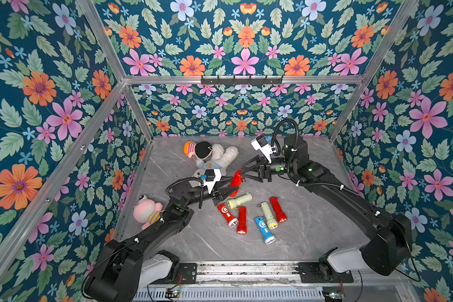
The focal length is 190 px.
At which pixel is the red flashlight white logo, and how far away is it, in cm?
(232, 222), 84.4 cm
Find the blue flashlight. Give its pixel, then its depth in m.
(269, 239), 0.795 m
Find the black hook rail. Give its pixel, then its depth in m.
(217, 81), 0.935 m
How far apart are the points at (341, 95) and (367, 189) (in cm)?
51.0
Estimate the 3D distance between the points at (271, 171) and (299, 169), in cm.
9.0
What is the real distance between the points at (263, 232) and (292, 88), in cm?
73.2
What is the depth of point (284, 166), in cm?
63.1
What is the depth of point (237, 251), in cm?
81.0
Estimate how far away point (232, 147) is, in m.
1.007
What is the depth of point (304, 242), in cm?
83.3
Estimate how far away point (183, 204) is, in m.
0.618
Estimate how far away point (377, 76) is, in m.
0.898
